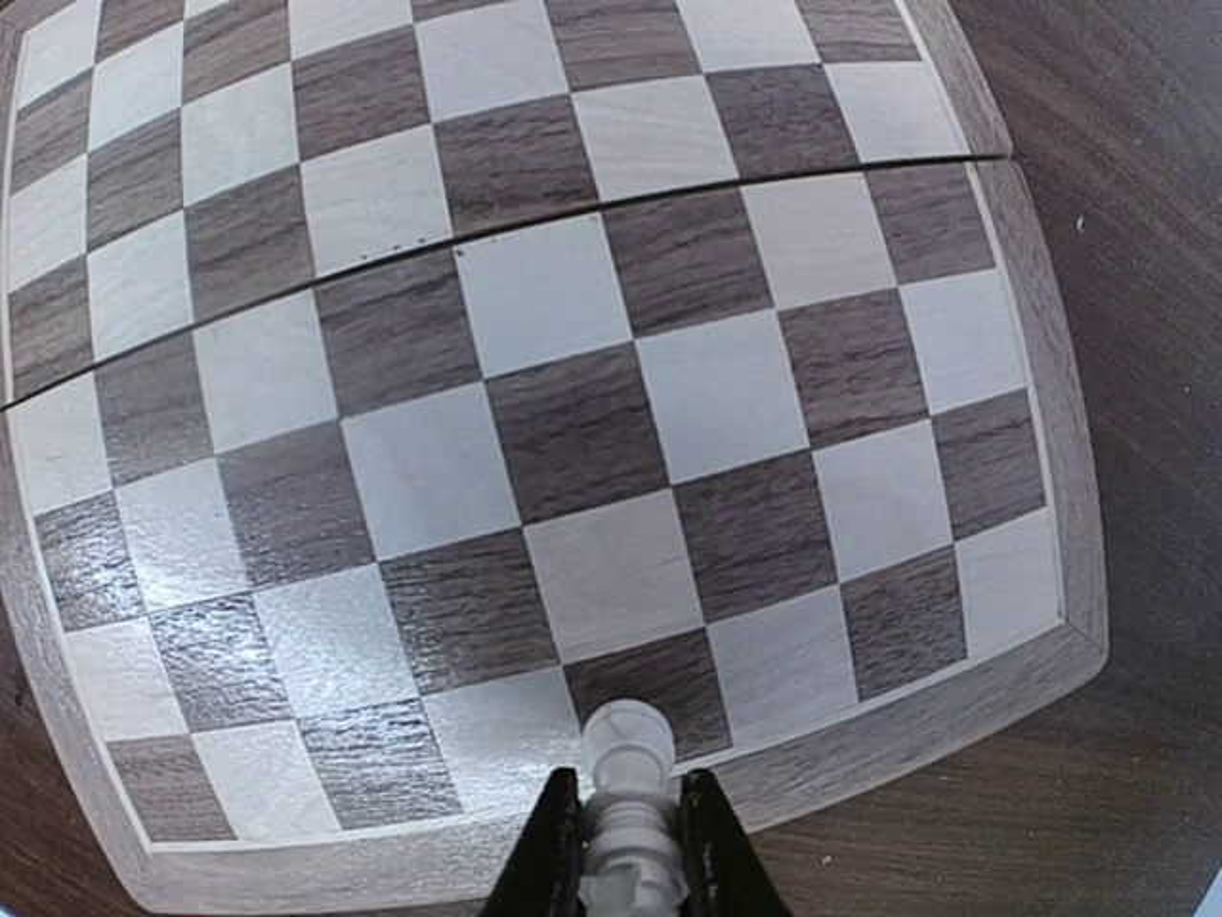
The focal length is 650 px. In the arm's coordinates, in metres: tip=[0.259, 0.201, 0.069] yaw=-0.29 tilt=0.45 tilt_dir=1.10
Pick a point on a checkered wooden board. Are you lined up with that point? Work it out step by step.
Checkered wooden board: at (218, 157)
Where the gripper would land: (631, 800)
Error right in the image ≈ -0.088 m
Error up in the image ≈ 0.125 m
Image right, in the arm's axes = (cos(yaw), sin(yaw)) = (cos(-0.29), sin(-0.29)) = (0.958, -0.286)
Image up, in the arm's axes = (-sin(yaw), cos(yaw)) = (0.286, 0.958)
Move = error right × image right + error up × image up = -0.088 × (0.958, -0.286) + 0.125 × (0.286, 0.958) = (-0.049, 0.145) m
Target = tip + move = (0.259, 0.201) + (-0.049, 0.145) = (0.210, 0.346) m
Distance to move = √((-0.049)² + 0.145²) = 0.153 m
Lined up (within 0.02 m)? 0.153 ≥ 0.02, so no
